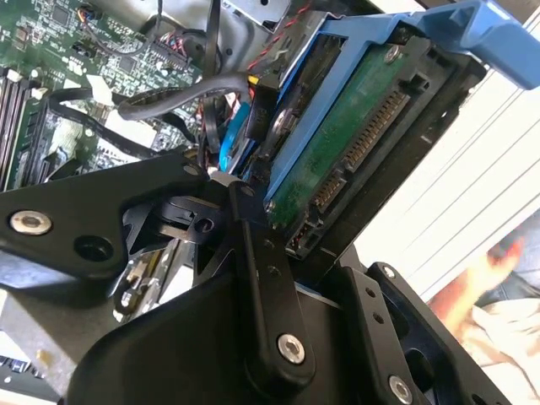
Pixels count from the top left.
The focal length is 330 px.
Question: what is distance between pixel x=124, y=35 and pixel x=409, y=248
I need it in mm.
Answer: Estimated: 391 millimetres.

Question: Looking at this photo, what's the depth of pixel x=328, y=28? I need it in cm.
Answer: Its depth is about 14.3 centimetres.

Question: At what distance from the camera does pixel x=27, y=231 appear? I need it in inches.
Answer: It's roughly 2.4 inches from the lens.

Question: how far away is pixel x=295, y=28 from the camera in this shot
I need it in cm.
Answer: Estimated at 20.3 centimetres.

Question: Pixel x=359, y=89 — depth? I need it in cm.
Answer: Pixel x=359, y=89 sits about 10.3 centimetres away.

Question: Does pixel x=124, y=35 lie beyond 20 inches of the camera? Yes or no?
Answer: no

